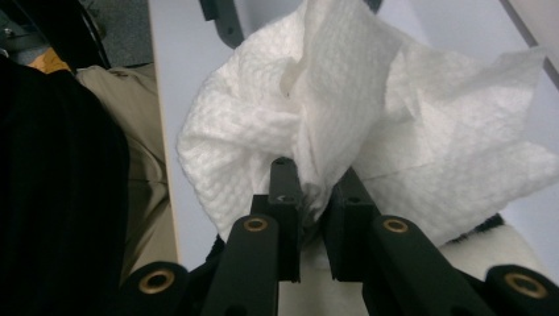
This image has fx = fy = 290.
the spot at (x=154, y=217) vs the spot at (x=480, y=138) nearer ... the spot at (x=480, y=138)
the spot at (x=85, y=107) vs the spot at (x=492, y=45) nearer ... the spot at (x=492, y=45)
the spot at (x=82, y=54) vs the spot at (x=379, y=183) nearer ... the spot at (x=379, y=183)
lens-to-spot at (x=257, y=41) distance ... 13.5 centimetres
